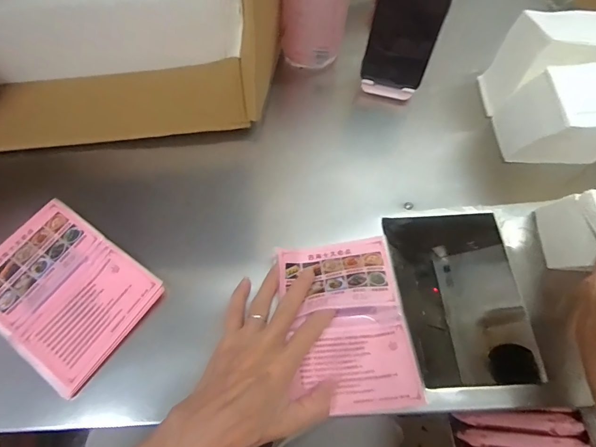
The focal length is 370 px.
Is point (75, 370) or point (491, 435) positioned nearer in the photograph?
point (75, 370)

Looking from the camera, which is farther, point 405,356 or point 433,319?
point 433,319

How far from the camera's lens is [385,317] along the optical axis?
0.365 metres

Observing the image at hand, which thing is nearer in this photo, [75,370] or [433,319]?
[75,370]

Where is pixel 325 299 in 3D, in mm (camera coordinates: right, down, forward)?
(26, 73, 358)

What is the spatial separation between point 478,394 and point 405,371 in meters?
0.075

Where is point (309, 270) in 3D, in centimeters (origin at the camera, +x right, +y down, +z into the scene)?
(1.1, 4.9, 37.8)

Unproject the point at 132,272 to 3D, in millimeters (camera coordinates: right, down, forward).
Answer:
(-167, 49, 358)

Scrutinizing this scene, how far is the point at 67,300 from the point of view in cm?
34.8

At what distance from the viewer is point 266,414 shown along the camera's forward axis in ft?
0.963

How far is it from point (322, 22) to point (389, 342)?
14.62 inches

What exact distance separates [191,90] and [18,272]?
1.077ft

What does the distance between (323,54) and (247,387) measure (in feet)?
1.343

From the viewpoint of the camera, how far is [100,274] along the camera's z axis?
36.0cm

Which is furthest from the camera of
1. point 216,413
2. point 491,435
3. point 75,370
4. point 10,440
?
point 10,440

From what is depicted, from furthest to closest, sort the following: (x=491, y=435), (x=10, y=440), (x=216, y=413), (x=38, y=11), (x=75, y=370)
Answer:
1. (x=10, y=440)
2. (x=38, y=11)
3. (x=491, y=435)
4. (x=75, y=370)
5. (x=216, y=413)

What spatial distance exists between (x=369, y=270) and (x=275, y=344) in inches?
4.76

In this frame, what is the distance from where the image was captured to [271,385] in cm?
30.3

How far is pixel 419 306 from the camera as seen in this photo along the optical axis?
1.644 ft

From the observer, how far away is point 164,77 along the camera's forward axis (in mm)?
516

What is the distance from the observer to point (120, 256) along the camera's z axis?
1.206 ft

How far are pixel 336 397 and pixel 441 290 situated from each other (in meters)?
0.287

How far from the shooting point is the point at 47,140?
0.452 m
